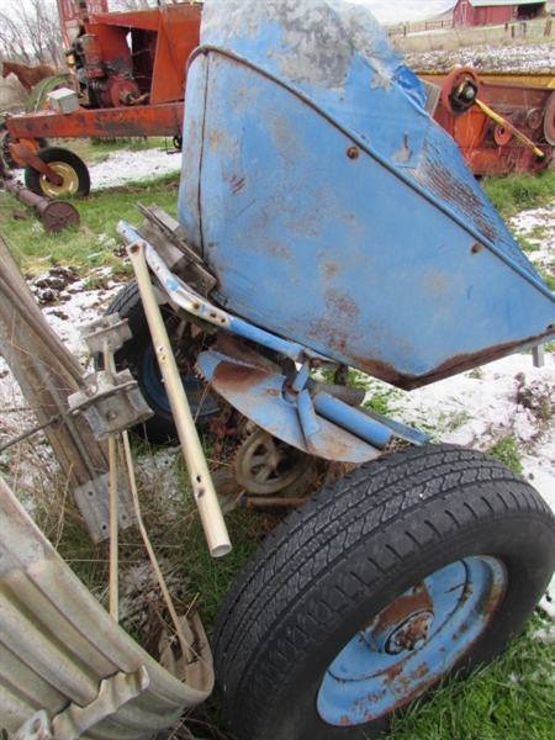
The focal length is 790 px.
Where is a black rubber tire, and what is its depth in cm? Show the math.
Pixel: (138, 359)
Edges: (122, 289), (172, 440)
Apparent size = √((172 - 122)² + (440 - 289)²) = 159 px
Physical size ≈ 46.1 cm
Distance from the camera = focal length × physical size / apparent size = 790 × 46.1 / 159 = 229.1 cm
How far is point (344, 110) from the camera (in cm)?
158.3
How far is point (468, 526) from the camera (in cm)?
151.1
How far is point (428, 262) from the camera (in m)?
1.708
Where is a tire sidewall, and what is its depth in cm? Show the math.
Pixel: (378, 601)
Edges: (230, 712), (543, 542)
Apparent size = √((543 - 230)² + (712 - 542)²) = 356 px
Physical size ≈ 69.7 cm
Distance from the camera = focal length × physical size / apparent size = 790 × 69.7 / 356 = 154.7 cm
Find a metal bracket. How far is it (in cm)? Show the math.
Pixel: (110, 403)
Edges: (68, 401), (149, 407)
Apparent size = √((149 - 68)² + (407 - 401)²) = 81 px
Physical size ≈ 15.7 cm
Distance from the camera = focal length × physical size / apparent size = 790 × 15.7 / 81 = 153.1 cm
